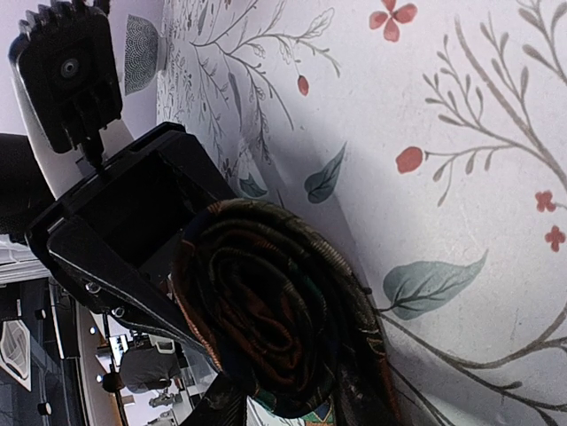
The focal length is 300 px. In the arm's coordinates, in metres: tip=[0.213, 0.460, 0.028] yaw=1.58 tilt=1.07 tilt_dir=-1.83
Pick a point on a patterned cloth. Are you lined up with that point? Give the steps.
Patterned cloth: at (276, 306)
Going straight down, the gripper lands at: (333, 347)
Offset right in the image ≈ -0.003 m
Offset up in the image ≈ 0.023 m
Image right, in the arm's axes = (cos(yaw), sin(yaw)) = (cos(1.58), sin(1.58)) = (-0.009, 1.000)
Image up, in the arm's axes = (-sin(yaw), cos(yaw)) = (-1.000, -0.009)
Move = offset right × image right + offset up × image up = -0.003 × (-0.009, 1.000) + 0.023 × (-1.000, -0.009) = (-0.023, -0.003) m
Target = tip + move = (0.213, 0.460) + (-0.023, -0.003) = (0.190, 0.457) m
Length of the move = √((-0.023)² + (-0.003)²) = 0.023 m
Lined up (within 0.02 m)? 0.023 ≥ 0.02, so no
